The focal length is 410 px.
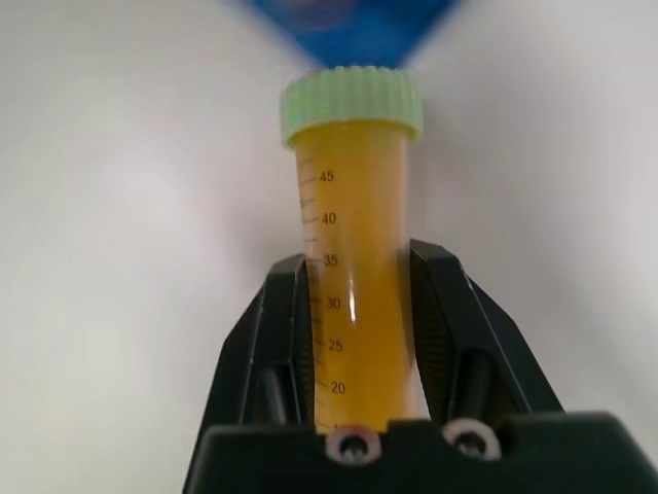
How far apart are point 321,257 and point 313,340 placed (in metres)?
0.020

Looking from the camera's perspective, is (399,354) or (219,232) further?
(219,232)

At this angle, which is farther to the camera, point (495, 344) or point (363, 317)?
point (363, 317)

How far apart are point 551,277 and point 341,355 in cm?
6.7

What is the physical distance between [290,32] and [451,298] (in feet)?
0.303

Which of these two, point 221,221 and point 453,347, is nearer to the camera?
point 453,347

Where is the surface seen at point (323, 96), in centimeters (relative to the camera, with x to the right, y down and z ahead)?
(0.0, -3.0, 8.2)

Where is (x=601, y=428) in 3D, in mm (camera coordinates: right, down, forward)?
(37, 24, 54)

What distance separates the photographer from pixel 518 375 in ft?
0.204

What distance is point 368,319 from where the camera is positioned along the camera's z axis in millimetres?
89

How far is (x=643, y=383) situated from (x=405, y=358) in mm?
81

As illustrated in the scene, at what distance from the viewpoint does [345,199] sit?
86mm

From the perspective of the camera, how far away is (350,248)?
0.286 ft

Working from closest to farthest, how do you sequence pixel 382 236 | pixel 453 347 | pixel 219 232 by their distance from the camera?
pixel 453 347
pixel 382 236
pixel 219 232

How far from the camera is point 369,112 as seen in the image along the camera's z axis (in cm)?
8.2

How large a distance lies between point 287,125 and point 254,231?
34 mm

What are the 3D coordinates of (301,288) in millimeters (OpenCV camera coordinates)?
(-5, 9, 85)

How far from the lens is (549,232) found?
11.7 cm

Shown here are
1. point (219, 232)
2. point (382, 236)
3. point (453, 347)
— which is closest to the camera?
point (453, 347)

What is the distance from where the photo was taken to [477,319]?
0.225ft

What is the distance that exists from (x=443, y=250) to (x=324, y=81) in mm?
44

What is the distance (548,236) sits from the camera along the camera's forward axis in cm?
11.7

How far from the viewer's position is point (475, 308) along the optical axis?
0.071m
